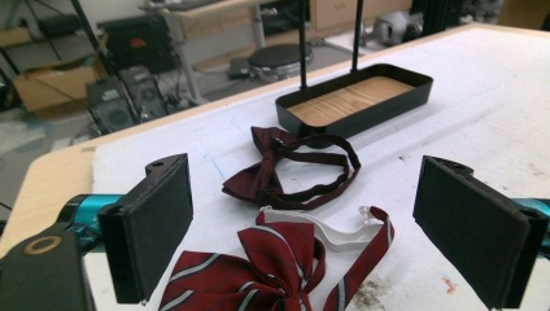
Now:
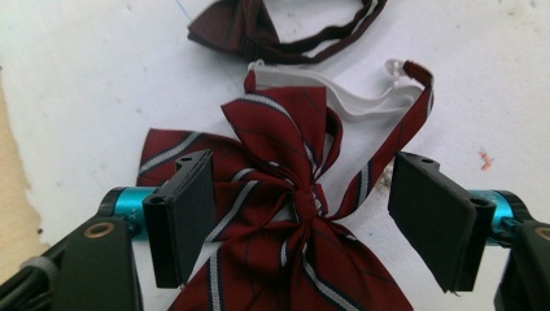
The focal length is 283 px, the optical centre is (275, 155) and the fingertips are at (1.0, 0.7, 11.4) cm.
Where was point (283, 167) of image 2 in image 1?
[278, 279]
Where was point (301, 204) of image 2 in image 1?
[290, 307]
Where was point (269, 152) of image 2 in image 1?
[268, 267]
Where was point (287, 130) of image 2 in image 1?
[283, 251]
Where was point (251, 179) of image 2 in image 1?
[252, 288]
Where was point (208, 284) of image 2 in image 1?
out of view
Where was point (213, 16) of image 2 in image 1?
[240, 178]
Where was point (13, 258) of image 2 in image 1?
out of view
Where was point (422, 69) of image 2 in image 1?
[381, 210]
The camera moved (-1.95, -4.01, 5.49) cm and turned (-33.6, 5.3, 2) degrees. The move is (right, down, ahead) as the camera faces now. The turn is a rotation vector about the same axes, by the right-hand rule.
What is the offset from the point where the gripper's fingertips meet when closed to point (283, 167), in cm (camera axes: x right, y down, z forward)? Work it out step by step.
Same point in image 1: (278, 279)
Lens distortion: small
Without the rotation = (278, 279) rotated by (33.6, -5.3, -2) degrees = (253, 106)
Disparity in y = 106 - 167 = -61 px
Pixels from centre = 106 - 155 = -49 px
Depth = (focal length × move down - pixels from centre × move ahead) / disparity = (283 × (-4.01) - (-49) × 5.49) / (-61) = (-1134.83 - (-269.01)) / (-61) = -865.82 / (-61) = 14.2 cm
Right of the camera = (x - centre x) × depth / focal length = (283 - 275) × 14.2 / 283 = 0.4 cm
Down from the camera = (y - centre y) × depth / focal length = (167 - 155) × 14.2 / 283 = 0.6 cm
From the fingertips = (right, down, depth) - fingertips = (0.4, 0.6, 14.2) - (1.0, 0.7, 11.4) = (-0.6, -0.1, 2.8) cm
Between the fingers? no
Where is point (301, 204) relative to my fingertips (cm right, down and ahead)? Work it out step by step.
Same point in image 1: (290, 307)
Lens distortion: small
Without the rotation = (290, 307) rotated by (33.6, -5.3, -2) degrees = (265, 128)
Disparity in y = 128 - 204 = -76 px
Pixels from centre = 128 - 155 = -27 px
Depth = (focal length × move down - pixels from centre × move ahead) / disparity = (283 × (-4.01) - (-27) × 5.49) / (-76) = (-1134.83 - (-148.23)) / (-76) = -986.6 / (-76) = 13.0 cm
Right of the camera = (x - centre x) × depth / focal length = (301 - 275) × 13.0 / 283 = 1.2 cm
Down from the camera = (y - centre y) × depth / focal length = (204 - 155) × 13.0 / 283 = 2.3 cm
From the fingertips = (right, down, depth) - fingertips = (1.2, 2.3, 13.0) - (1.0, 0.7, 11.4) = (0.2, 1.6, 1.6) cm
Between the fingers? no
